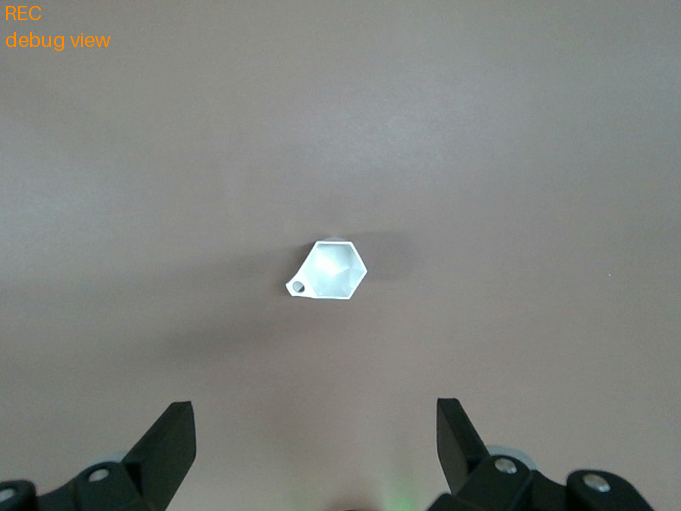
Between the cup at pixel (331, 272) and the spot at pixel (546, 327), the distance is 0.360 m.
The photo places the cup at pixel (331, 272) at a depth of 0.584 m.
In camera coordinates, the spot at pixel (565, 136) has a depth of 0.599 m.
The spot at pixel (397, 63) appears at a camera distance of 0.579 m.
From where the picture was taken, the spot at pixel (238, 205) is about 0.615 m away.
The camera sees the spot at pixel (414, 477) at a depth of 0.702 m.
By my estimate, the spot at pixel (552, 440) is 0.690 m from the camera.
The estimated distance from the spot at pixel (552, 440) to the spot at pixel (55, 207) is 0.879 m.
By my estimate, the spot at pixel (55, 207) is 0.614 m from the camera.
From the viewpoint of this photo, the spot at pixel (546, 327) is 0.654 m away.
